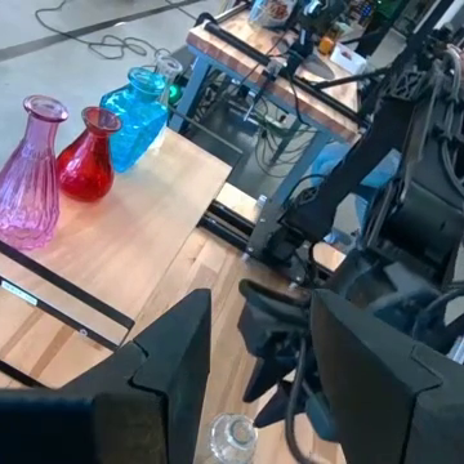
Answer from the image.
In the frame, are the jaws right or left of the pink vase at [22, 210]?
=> right
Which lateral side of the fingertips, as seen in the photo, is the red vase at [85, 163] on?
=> left
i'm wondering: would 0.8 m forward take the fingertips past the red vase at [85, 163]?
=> Yes
